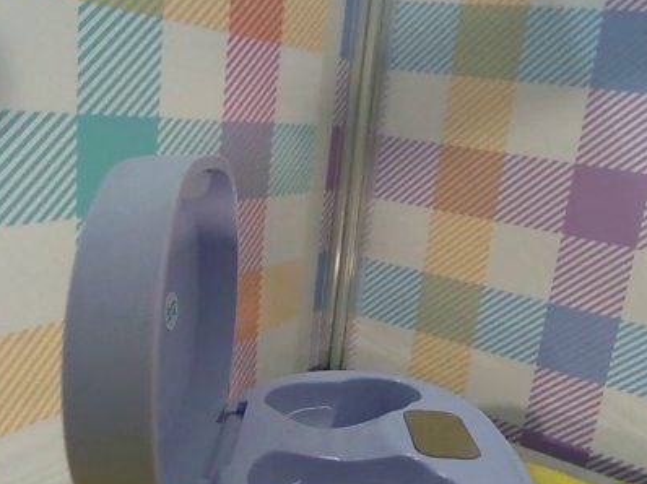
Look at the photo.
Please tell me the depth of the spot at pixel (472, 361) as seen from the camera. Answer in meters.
0.857 meters

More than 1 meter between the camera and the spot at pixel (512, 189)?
no

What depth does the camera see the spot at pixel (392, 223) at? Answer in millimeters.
898 millimeters

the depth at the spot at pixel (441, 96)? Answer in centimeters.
83.6 centimeters

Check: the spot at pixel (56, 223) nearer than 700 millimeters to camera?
yes

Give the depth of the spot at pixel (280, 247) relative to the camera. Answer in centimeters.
82.4 centimeters

